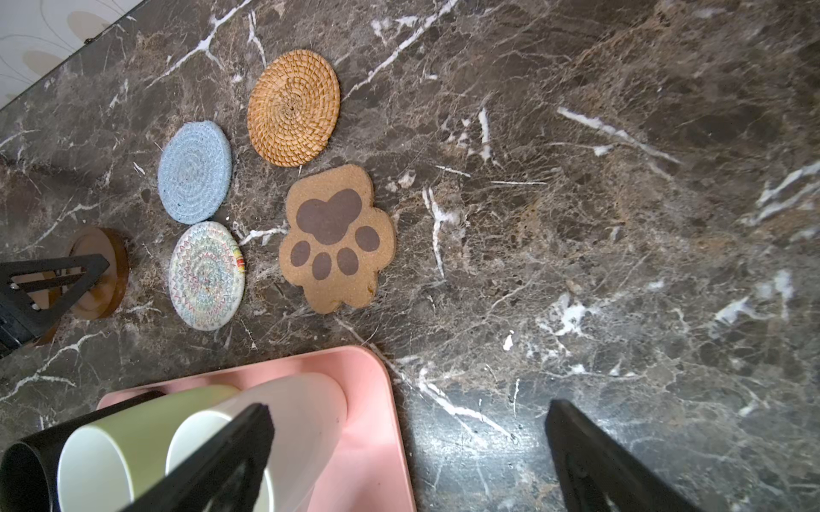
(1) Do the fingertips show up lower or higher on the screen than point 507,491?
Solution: Higher.
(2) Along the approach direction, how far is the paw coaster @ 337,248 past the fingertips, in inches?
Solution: Roughly 6.7 inches.
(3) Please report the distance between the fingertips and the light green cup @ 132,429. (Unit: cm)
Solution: Roughly 23.1 centimeters.
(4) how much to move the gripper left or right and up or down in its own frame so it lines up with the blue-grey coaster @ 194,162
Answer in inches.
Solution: 9.3 inches to the left, then 1.2 inches up.
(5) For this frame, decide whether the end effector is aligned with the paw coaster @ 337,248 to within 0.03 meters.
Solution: No.
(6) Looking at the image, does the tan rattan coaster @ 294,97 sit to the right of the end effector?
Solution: No.
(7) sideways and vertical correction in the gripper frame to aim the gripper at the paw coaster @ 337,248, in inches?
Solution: 2.6 inches to the left, then 0.9 inches down.
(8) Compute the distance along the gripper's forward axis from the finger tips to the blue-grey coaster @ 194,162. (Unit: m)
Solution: Roughly 0.259 meters.
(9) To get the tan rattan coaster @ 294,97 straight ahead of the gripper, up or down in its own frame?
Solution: Up.
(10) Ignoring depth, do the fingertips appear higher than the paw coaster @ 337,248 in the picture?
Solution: No.
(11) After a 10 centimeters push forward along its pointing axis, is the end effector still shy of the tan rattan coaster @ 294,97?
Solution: Yes.
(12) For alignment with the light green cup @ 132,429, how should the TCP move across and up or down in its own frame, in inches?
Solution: 7.7 inches to the left, then 4.1 inches down.
